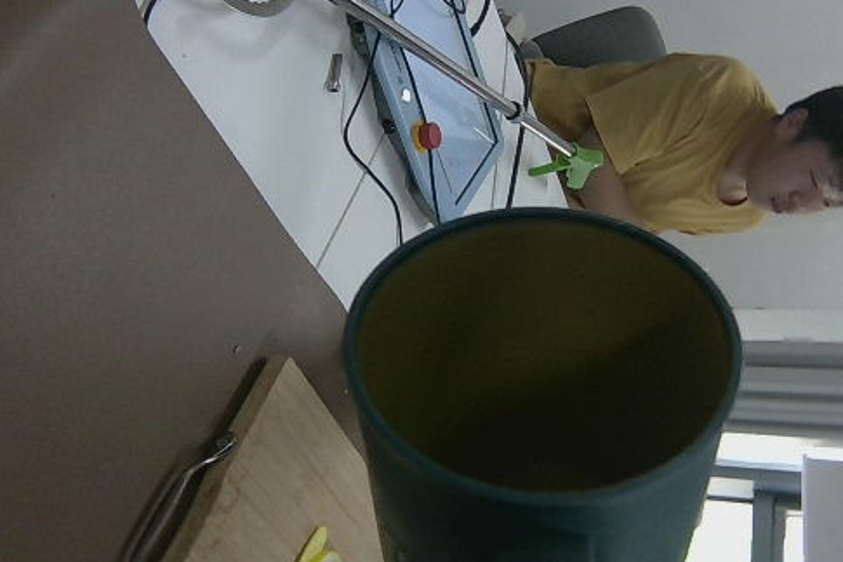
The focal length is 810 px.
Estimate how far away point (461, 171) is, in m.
0.98
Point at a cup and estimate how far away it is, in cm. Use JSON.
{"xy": [588, 472], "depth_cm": 22.0}
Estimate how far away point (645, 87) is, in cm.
152.5
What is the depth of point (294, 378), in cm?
51.8
